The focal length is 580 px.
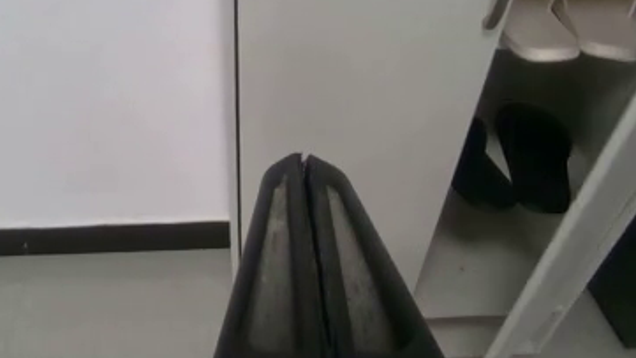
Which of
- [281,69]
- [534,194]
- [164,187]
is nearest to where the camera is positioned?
[281,69]

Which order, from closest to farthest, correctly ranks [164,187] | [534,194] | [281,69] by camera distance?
1. [281,69]
2. [534,194]
3. [164,187]

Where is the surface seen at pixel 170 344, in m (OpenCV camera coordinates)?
(-0.244, 0.271, 0.920)

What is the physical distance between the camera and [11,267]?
3.220 ft

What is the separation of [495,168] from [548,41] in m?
0.213

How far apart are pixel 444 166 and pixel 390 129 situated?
0.301 feet

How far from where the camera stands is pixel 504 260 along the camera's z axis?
0.942 meters

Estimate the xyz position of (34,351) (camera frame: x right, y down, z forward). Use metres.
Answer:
(-0.459, 0.279, 0.882)

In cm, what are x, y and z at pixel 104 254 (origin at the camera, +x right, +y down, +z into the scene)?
(-39.2, 13.8, 102.1)

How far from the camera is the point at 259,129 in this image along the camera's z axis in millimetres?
554

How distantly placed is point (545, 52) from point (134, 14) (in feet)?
1.615

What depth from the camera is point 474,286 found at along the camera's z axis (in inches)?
35.56

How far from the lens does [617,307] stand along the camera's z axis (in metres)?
0.994

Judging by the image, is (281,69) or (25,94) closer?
(281,69)

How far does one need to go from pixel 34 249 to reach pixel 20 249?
0.025m

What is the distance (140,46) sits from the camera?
0.775m

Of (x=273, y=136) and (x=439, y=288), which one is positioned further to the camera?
(x=439, y=288)

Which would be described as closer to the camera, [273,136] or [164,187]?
[273,136]

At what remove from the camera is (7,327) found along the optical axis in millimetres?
904

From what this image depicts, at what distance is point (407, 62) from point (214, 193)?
525 millimetres

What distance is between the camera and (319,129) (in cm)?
57.0

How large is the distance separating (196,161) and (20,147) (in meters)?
0.273

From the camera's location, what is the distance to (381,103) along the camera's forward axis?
564 millimetres
